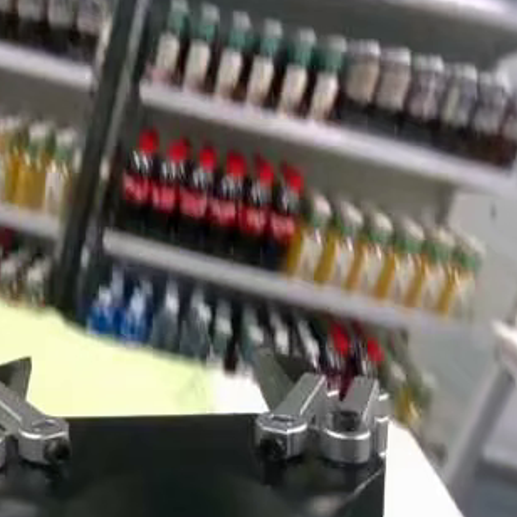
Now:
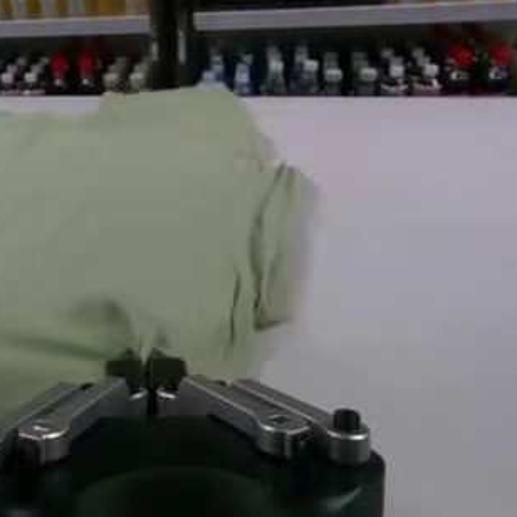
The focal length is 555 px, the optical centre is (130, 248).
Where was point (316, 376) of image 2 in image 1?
out of view
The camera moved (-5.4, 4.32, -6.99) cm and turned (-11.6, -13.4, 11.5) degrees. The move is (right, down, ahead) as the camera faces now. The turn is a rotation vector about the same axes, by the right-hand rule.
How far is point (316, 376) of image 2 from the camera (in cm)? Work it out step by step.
Same point in image 1: out of view, so can't triangulate
Depth ≈ 34.6 cm
